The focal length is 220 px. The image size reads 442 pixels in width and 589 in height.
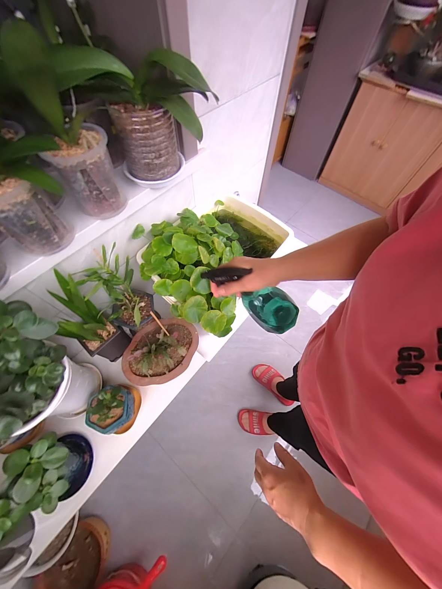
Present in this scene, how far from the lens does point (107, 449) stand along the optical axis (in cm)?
75.5

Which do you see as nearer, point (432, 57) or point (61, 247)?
point (61, 247)

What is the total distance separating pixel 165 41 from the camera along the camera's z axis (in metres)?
0.450

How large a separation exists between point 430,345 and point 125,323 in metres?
0.761

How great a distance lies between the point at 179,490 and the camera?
0.987 meters

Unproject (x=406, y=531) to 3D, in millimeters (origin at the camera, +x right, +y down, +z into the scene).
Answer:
(133, 170, 157)

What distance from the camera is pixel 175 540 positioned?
3.042 ft

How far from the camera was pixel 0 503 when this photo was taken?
1.541 ft

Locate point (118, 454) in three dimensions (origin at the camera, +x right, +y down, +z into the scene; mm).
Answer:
(-352, 551, 758)

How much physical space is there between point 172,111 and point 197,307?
458 mm

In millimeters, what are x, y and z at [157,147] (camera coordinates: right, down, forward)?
(-156, -358, 537)

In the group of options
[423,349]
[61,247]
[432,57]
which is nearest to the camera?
[423,349]

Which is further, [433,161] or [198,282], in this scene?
[433,161]

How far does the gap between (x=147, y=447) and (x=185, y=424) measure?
7.50 inches

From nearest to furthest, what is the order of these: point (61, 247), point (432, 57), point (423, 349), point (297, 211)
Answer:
point (423, 349), point (61, 247), point (432, 57), point (297, 211)

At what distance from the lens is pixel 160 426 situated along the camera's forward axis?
106.8cm

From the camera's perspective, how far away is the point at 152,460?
1009mm

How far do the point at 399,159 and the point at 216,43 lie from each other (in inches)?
61.64

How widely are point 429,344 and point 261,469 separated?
0.337 m

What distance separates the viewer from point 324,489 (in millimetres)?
867

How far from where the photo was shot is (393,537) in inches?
6.44

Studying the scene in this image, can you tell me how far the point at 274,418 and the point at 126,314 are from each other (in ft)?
2.641

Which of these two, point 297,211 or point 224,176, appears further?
point 297,211
